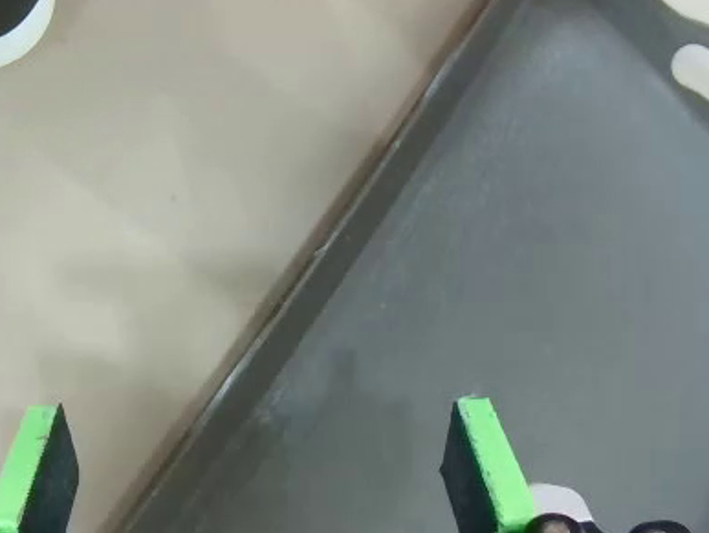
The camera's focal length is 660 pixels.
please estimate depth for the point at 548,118 0.292m
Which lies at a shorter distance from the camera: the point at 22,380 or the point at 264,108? the point at 22,380
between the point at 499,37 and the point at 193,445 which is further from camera the point at 499,37
